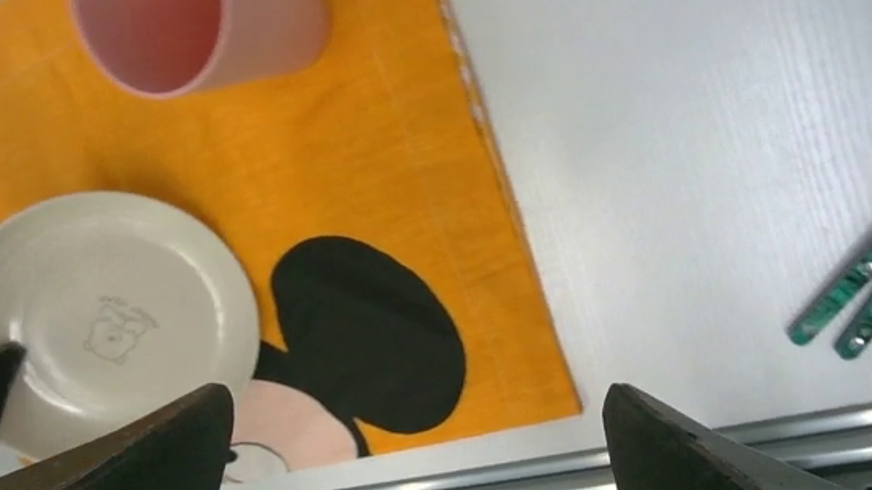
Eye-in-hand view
**distance left right from fingers to the placemat near (x=353, y=176) (cm)?**
Left: 4.7 cm

**Estimate how much forward motion is left before the fingertips draw level with the plate near (x=103, y=320). In cm, please.**
23.0 cm

**The plate near (x=103, y=320) sits on which side of the fingers, left or right?**
Left

**Forward distance along the gripper's axis, fingertips to the placemat near (x=353, y=176) (cm)?**
25.5 cm

**Along the gripper's forward direction, how far do the fingertips have left to the cup near (x=182, y=8) (cm)?**
26.8 cm

